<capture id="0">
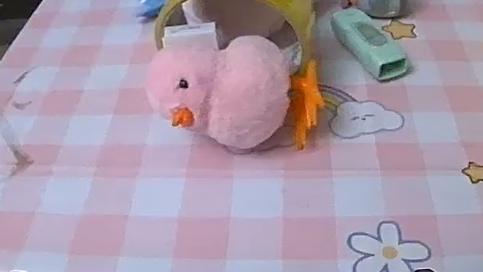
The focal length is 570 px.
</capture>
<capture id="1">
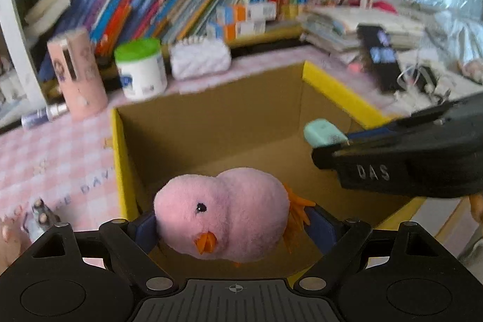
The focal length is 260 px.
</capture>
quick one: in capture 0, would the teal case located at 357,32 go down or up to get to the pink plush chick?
Down
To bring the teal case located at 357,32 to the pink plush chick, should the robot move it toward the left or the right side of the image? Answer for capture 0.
Left
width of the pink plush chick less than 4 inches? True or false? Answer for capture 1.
True
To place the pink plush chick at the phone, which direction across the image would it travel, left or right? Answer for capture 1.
Right
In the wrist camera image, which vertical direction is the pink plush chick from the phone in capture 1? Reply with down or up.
Down
